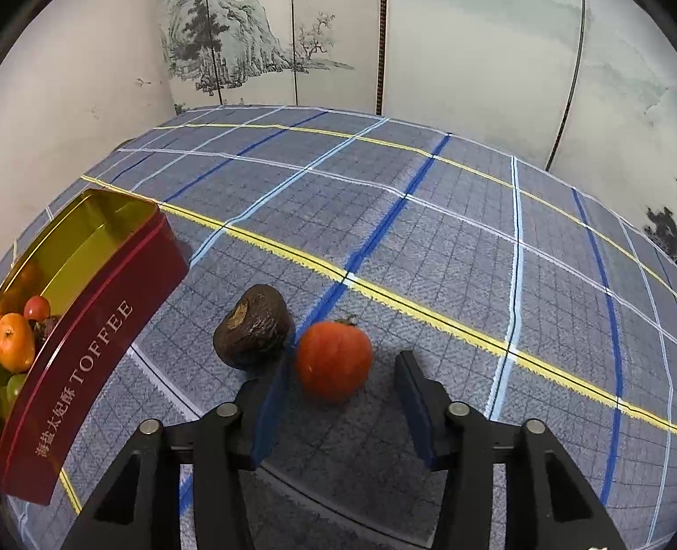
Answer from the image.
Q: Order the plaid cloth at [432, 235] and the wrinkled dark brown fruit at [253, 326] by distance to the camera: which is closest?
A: The wrinkled dark brown fruit.
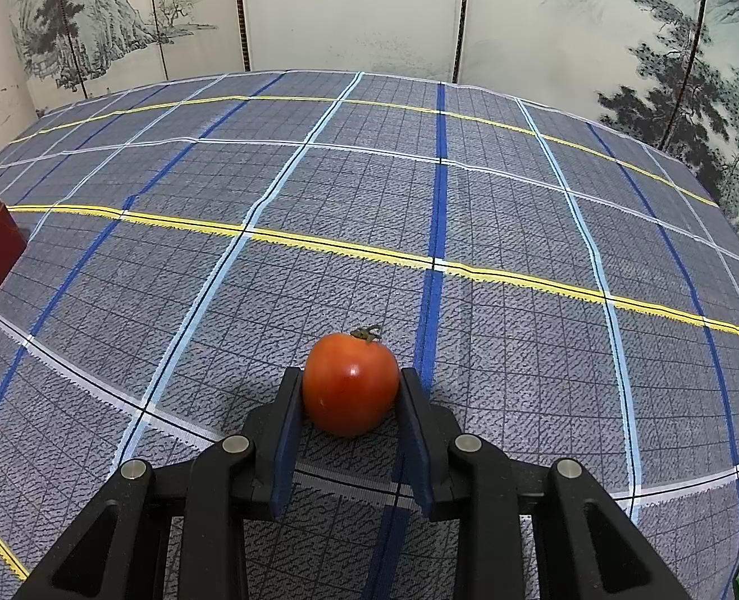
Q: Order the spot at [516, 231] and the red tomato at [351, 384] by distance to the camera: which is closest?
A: The red tomato at [351, 384].
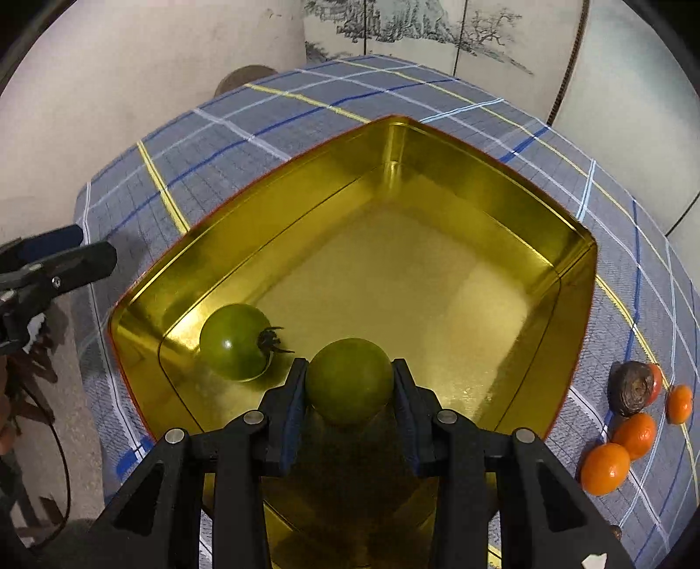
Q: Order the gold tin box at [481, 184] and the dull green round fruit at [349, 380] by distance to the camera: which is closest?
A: The dull green round fruit.
